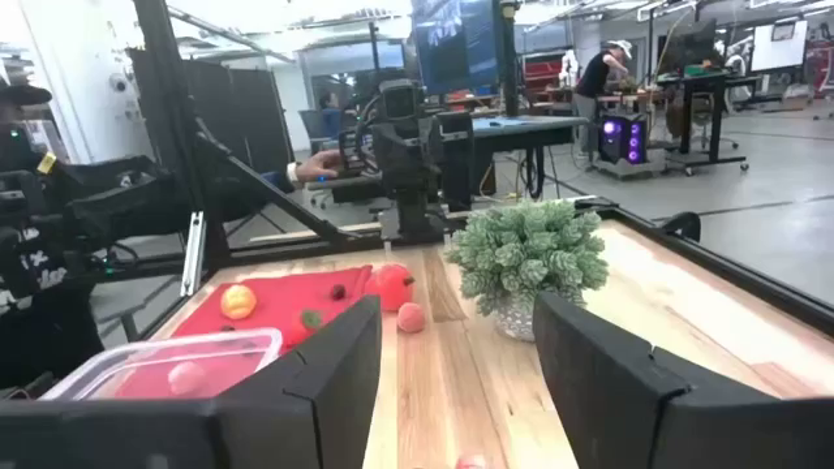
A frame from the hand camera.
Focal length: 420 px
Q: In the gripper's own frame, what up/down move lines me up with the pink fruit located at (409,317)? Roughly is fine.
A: Down: 8 inches.
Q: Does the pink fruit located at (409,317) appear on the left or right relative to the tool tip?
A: Left.
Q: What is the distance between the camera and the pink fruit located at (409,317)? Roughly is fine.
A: 19 inches.
